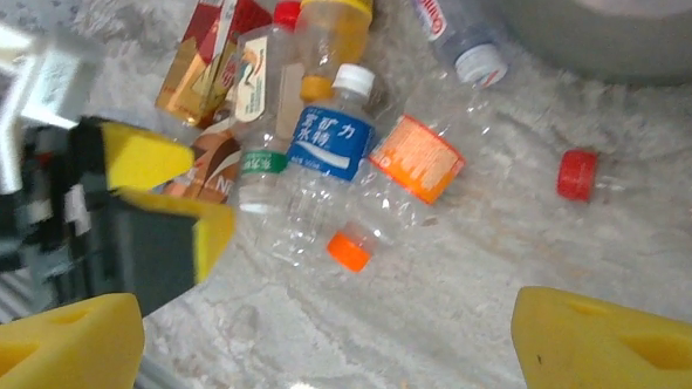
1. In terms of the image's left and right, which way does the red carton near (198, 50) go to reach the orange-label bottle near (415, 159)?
right
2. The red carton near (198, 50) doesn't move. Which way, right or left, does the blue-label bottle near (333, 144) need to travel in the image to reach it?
left
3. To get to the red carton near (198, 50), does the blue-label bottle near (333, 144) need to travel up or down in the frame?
up
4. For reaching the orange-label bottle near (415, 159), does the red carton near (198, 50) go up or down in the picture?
down
